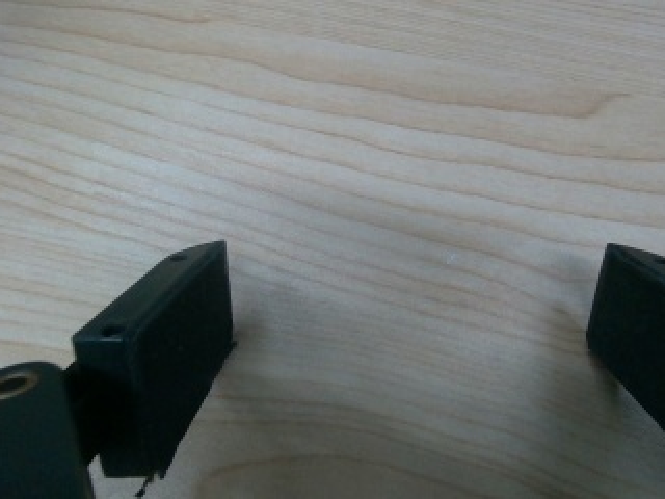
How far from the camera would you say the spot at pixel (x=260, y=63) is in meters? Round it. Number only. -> 0.14
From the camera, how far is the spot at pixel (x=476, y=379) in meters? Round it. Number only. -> 0.10
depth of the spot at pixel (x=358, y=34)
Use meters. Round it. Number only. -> 0.15
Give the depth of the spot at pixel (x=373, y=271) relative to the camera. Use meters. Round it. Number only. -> 0.11
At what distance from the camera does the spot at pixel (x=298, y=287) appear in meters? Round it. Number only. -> 0.11
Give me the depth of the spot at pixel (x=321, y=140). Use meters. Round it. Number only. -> 0.13
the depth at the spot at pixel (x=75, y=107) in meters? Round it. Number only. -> 0.14
